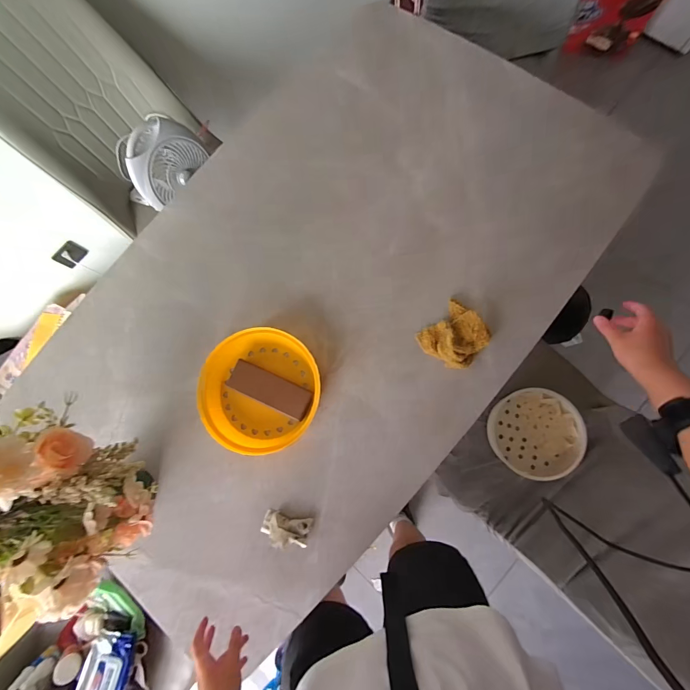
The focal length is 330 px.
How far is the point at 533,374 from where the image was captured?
2.685 ft

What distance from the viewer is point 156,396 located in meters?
0.656

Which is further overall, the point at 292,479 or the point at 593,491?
the point at 593,491

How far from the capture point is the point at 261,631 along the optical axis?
0.559m

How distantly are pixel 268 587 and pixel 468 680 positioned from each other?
1.142 feet

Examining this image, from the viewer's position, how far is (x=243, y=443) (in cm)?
58.9

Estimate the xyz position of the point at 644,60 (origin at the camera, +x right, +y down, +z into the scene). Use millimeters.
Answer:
(1194, -1130, 1361)

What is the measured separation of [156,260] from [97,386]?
28.1 cm

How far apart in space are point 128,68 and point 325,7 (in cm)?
91.6

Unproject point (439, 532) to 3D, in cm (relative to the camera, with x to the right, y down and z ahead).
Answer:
(32.9, 65.5, 114.3)

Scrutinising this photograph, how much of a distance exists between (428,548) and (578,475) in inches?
15.06

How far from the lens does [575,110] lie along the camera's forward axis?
0.691 m

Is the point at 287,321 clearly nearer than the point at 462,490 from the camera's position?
Yes

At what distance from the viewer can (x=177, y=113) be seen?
39.23 inches

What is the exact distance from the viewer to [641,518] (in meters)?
0.603

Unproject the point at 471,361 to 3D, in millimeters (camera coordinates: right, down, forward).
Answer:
(223, 30, 589)

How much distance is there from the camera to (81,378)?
0.665 metres

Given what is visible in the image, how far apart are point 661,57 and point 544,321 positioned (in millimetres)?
1599

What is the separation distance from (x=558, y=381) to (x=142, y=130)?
1.174 m

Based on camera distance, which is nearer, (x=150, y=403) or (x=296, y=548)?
(x=296, y=548)

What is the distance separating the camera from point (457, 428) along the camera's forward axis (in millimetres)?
594

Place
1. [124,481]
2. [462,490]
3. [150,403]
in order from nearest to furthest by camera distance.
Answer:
[124,481], [150,403], [462,490]

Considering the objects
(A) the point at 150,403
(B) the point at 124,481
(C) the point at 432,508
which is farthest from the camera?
(C) the point at 432,508
